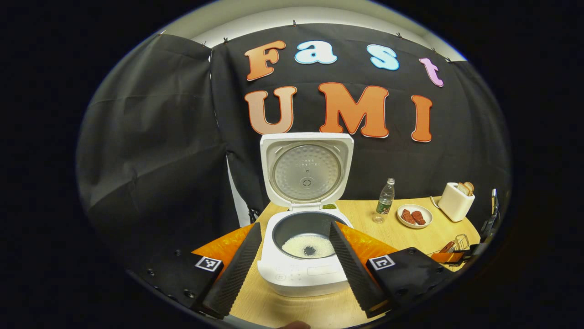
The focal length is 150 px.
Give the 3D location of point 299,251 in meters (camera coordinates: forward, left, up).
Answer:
(0.364, -0.020, -0.283)

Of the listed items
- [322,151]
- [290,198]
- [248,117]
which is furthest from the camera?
[248,117]

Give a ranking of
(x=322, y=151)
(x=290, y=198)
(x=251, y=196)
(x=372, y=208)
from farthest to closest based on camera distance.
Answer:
(x=251, y=196) → (x=372, y=208) → (x=290, y=198) → (x=322, y=151)

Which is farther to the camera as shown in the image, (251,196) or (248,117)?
(251,196)

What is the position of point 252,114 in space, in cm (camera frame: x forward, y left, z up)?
(83.4, 25.1, 37.1)

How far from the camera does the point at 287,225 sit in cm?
41.9

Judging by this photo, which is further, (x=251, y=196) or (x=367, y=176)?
(x=251, y=196)

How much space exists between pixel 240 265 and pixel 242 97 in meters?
0.996

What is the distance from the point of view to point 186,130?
0.629 metres

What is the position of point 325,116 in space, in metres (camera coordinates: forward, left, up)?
(0.685, -0.171, 0.290)

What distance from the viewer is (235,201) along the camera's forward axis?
1.135 metres

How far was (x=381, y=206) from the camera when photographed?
1.632 ft

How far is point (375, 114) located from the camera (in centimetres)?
59.6

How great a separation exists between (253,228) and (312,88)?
0.761 metres

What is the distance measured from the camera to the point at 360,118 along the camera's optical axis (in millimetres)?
629

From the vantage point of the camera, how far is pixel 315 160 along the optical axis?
381mm

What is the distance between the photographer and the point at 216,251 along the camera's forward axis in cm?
8.2

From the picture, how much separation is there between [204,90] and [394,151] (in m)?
1.246

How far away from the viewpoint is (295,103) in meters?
0.714

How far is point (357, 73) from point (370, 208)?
2.617 feet

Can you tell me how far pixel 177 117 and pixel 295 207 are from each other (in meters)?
0.765

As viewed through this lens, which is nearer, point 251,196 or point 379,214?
point 379,214

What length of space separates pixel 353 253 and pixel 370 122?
716mm
